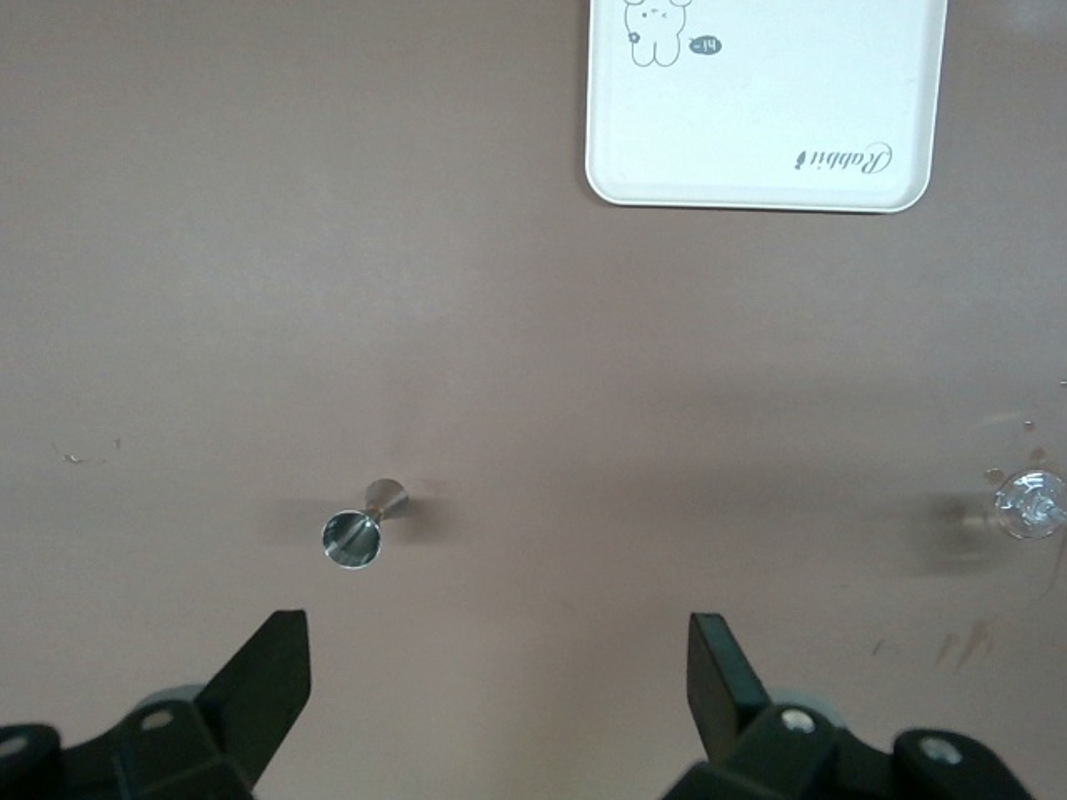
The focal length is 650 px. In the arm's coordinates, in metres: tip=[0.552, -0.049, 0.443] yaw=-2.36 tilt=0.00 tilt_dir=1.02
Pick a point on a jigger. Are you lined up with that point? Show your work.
Jigger: pixel (354, 532)
Spot straight below the gripper: (529, 431)
Error right in the image ≈ -0.138 m
Error up in the image ≈ -0.065 m
Image right, in the arm's axes = (cos(yaw), sin(yaw)) = (cos(-2.36), sin(-2.36)) = (-0.710, -0.704)
Image up, in the arm's axes = (-sin(yaw), cos(yaw)) = (0.704, -0.710)
Move = error right × image right + error up × image up = -0.138 × (-0.710, -0.704) + (-0.065) × (0.704, -0.710) = (0.052, 0.143) m
New position = tip + move = (0.552, -0.049) + (0.052, 0.143) = (0.604, 0.094) m
Distance to move = √(0.052² + 0.143²) = 0.152 m
Lined up (within 0.02 m)? 0.152 ≥ 0.02, so no
